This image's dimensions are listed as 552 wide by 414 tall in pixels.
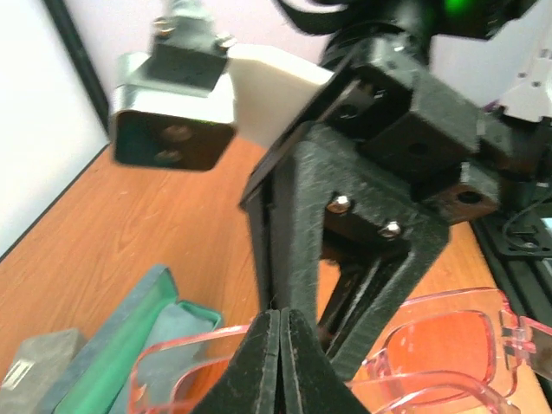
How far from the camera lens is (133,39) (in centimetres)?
71.7

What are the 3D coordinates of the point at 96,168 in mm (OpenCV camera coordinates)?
(-379, -81, 709)

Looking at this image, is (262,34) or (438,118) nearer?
(438,118)

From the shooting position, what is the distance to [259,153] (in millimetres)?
674

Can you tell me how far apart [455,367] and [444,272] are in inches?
13.05

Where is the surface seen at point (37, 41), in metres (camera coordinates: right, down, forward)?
(-0.461, -0.321, 0.646)

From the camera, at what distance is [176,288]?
0.402m

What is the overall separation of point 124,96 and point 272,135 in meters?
0.063

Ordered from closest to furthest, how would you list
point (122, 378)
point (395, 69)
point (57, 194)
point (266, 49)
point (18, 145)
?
point (395, 69)
point (266, 49)
point (122, 378)
point (18, 145)
point (57, 194)

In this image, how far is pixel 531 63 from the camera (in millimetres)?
357

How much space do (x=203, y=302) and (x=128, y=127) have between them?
35.0cm

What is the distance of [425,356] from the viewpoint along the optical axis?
0.397ft

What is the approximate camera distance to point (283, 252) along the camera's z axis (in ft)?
0.363

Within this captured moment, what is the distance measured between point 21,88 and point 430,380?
766 millimetres

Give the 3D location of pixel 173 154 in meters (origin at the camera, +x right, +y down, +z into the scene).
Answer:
(-0.038, -0.020, 0.126)

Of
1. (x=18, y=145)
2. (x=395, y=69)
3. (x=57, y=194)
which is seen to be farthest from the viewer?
(x=57, y=194)

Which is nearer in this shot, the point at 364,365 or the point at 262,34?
the point at 364,365

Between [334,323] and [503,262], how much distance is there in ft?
1.298

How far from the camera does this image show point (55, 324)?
0.422 meters

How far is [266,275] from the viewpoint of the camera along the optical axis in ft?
0.404

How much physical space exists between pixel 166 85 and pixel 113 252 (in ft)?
1.536

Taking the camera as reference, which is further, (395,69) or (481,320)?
(481,320)

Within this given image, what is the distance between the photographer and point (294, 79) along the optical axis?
4.85 inches
